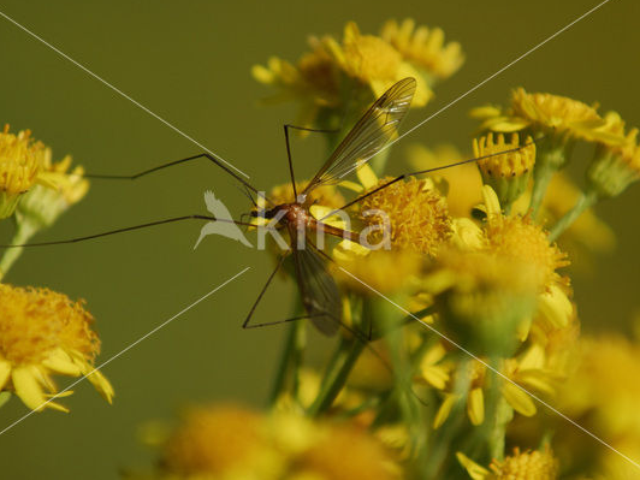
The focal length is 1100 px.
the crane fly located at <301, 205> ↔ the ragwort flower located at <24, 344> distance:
4.5 centimetres
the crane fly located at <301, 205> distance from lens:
14.4 centimetres
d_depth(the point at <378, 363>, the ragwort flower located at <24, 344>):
2.3 centimetres
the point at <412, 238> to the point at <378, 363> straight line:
1.9 centimetres
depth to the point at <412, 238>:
12.7 centimetres
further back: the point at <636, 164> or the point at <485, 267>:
The point at <636, 164>
